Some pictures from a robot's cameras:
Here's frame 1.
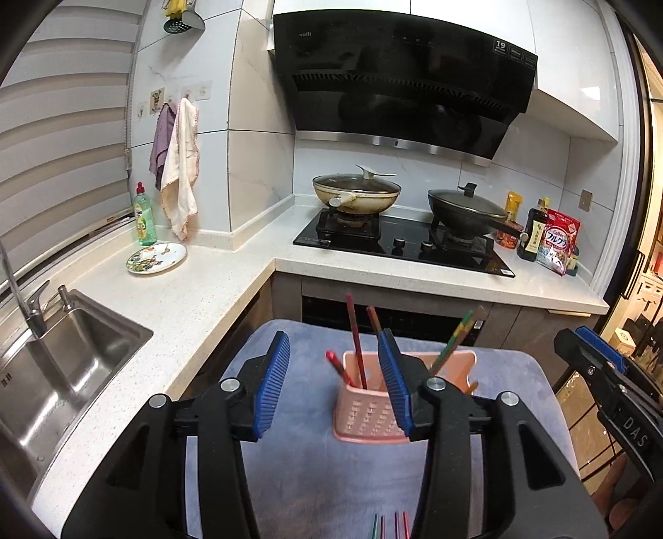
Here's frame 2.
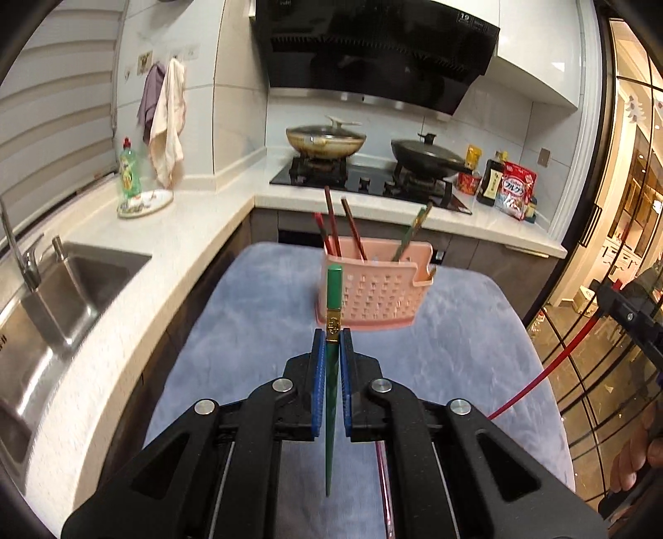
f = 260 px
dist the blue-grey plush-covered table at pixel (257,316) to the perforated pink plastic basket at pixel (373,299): 20.5 cm
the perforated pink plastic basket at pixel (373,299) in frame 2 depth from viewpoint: 40.2 cm
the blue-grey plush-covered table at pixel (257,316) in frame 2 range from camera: 43.7 cm
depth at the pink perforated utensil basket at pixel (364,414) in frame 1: 28.1 cm
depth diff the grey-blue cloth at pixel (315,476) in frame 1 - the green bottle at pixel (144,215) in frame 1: -42.1 cm
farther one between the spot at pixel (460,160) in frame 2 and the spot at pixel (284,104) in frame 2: The spot at pixel (284,104) in frame 2
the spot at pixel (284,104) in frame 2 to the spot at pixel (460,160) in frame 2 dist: 86.7 cm
